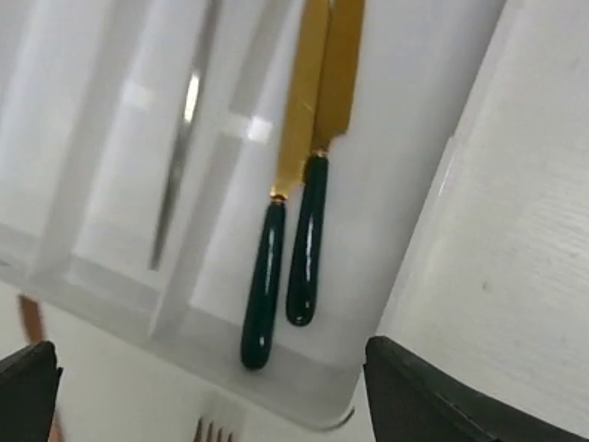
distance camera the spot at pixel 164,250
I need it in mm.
314 millimetres

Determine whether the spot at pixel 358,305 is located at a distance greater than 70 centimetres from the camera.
No

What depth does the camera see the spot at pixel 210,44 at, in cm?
31.5 centimetres

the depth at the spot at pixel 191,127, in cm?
31.5 centimetres

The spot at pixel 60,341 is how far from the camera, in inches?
13.2 inches

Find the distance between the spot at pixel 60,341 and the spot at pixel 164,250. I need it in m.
0.091 metres

